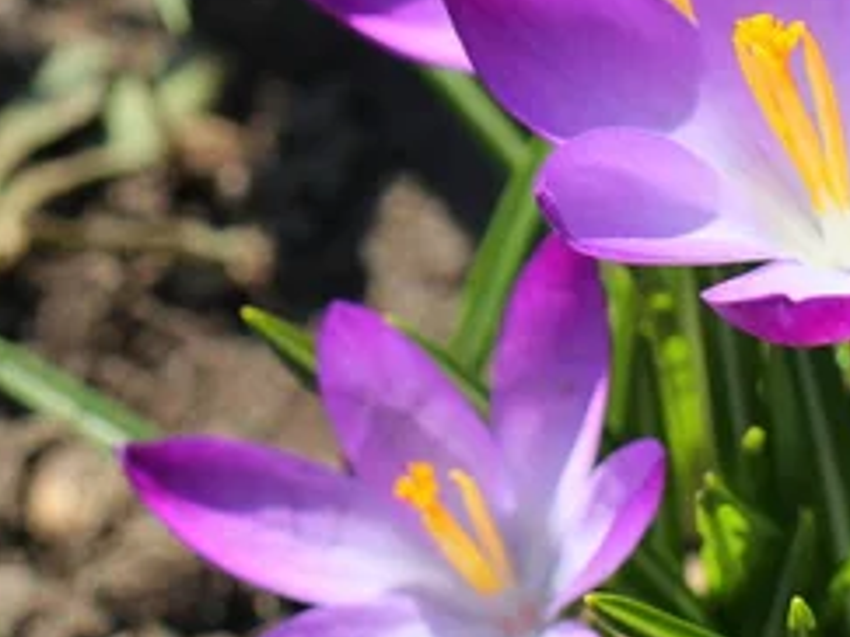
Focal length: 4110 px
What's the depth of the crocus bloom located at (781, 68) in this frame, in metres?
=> I'd estimate 0.330 metres.
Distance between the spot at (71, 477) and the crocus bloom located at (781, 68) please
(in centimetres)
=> Around 15.0 centimetres.
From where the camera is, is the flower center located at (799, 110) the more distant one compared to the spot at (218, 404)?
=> No
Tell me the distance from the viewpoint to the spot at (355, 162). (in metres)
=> 0.489 metres or so.
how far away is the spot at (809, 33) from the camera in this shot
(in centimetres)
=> It's about 33.7 centimetres away.
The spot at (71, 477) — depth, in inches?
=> It's about 17.9 inches away.
